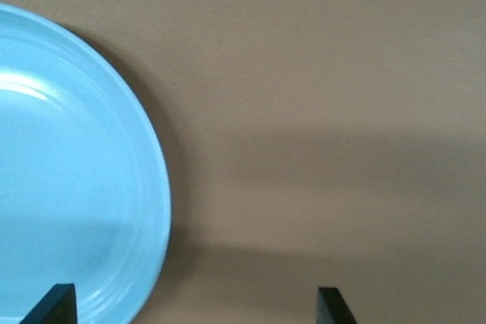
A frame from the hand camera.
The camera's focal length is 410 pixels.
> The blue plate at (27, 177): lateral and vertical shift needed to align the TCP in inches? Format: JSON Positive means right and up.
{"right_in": -3.9, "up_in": 1.4}
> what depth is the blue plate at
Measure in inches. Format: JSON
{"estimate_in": 8.8}
